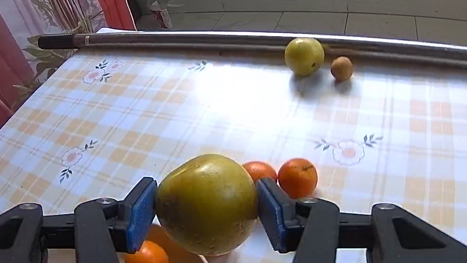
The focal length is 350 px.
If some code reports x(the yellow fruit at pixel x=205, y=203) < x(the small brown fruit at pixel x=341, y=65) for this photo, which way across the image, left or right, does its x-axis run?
right
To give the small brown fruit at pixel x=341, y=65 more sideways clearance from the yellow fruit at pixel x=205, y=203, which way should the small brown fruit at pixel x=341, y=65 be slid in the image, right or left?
right
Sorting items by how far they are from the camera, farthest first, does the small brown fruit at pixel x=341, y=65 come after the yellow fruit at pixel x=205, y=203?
no
